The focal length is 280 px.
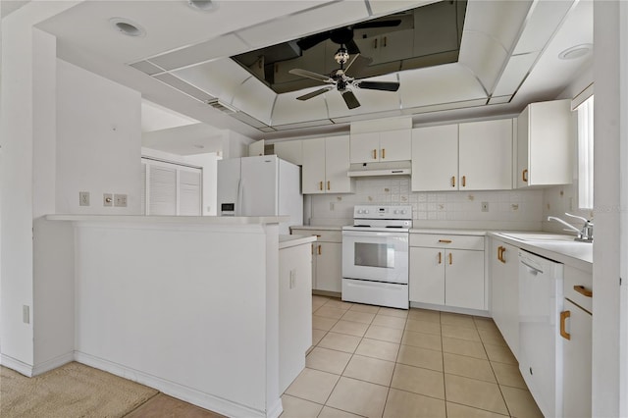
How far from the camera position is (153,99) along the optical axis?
2.99 meters

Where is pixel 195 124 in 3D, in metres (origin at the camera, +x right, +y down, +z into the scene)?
(-1.71, -1.23, 4.05)

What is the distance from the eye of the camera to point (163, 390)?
1.67 metres

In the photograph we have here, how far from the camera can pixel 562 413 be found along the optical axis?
1.23 meters

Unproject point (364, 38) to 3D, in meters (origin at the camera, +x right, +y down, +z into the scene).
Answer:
(0.46, -1.54, 2.54)

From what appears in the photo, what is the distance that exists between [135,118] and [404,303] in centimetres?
339

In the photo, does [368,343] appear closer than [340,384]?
No

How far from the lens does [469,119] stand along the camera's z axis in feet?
11.5

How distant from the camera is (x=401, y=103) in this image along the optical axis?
10.4 feet

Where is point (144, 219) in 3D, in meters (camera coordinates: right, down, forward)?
(-0.98, 0.06, 1.62)

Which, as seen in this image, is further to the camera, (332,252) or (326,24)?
(332,252)

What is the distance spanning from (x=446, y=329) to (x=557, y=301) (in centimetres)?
155

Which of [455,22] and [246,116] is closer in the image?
[455,22]

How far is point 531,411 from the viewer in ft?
5.03

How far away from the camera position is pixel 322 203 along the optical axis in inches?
166

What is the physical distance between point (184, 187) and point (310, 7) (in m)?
5.29

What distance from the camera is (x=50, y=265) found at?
1926 mm

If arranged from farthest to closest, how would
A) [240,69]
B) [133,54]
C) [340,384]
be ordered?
[240,69] > [133,54] > [340,384]

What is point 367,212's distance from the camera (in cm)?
372

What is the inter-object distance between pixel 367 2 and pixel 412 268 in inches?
100

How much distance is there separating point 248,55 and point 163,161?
362 centimetres

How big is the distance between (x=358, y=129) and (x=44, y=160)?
3.08m

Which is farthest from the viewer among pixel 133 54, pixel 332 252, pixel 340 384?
pixel 332 252
